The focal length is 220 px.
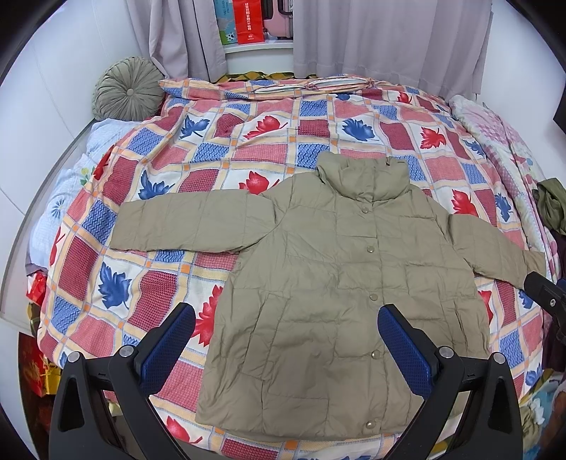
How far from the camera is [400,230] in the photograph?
0.440 m

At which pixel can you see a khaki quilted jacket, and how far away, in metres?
(336, 283), 0.380 metres

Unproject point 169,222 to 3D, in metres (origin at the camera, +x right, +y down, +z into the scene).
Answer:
(-0.268, -0.047, 0.459)

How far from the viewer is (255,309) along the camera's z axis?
14.15 inches

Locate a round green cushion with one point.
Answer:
[124,88]

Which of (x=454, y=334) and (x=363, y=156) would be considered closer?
(x=454, y=334)

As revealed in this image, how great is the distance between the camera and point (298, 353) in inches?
12.59

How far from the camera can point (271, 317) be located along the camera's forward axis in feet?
1.160

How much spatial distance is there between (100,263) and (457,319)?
0.844m

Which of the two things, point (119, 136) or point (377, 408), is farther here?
point (119, 136)

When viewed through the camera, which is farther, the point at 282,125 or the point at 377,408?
the point at 282,125

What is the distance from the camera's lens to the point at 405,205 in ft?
1.510

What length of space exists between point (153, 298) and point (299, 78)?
108.3 cm

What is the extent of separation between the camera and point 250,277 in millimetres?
393

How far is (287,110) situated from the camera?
657mm

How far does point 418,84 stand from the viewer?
0.775 meters

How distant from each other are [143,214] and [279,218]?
1.188 ft

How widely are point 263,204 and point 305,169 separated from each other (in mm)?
171

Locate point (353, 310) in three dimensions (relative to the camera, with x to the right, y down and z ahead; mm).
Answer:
(116, 116, 346)
